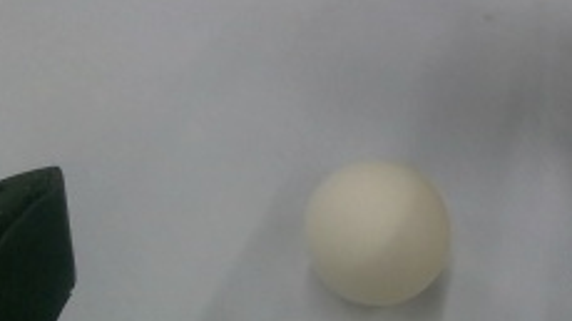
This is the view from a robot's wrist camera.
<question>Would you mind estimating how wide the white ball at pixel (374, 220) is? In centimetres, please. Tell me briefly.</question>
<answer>The white ball at pixel (374, 220) measures 3.8 centimetres across.</answer>
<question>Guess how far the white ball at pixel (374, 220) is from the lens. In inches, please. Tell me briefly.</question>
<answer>The camera is separated from the white ball at pixel (374, 220) by 5.4 inches.</answer>
